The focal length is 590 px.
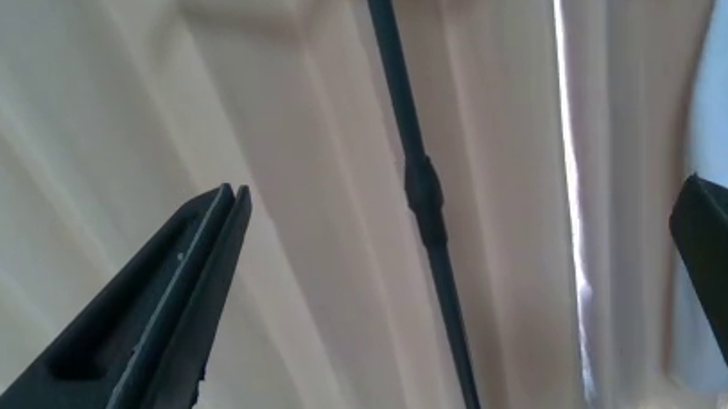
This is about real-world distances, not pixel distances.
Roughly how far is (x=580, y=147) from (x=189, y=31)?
0.444 metres

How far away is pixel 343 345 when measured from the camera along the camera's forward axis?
2.930 ft

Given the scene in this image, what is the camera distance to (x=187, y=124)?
0.698 m

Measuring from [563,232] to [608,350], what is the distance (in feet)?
0.812

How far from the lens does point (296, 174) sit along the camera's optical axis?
2.387 feet

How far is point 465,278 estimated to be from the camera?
847 mm

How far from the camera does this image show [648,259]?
0.766 metres

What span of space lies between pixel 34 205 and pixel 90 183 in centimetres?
10.1

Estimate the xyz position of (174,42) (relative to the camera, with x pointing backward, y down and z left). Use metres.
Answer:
(-0.633, -0.168, 0.194)

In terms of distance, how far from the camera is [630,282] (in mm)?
787

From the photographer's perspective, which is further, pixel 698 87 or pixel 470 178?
pixel 470 178

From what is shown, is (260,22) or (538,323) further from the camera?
(538,323)

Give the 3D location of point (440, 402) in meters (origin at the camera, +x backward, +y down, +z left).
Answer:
(-0.960, 0.330, -0.127)

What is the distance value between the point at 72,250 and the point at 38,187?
0.103m

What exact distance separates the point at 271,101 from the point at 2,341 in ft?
2.091

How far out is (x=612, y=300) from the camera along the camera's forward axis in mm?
795

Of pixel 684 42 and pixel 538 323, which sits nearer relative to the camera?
pixel 684 42

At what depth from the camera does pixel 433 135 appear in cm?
71.1

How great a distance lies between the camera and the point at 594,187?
687 mm

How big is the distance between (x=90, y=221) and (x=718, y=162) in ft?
2.477

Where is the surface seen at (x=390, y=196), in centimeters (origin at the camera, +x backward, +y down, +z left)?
(-73.2, -1.1, -3.3)
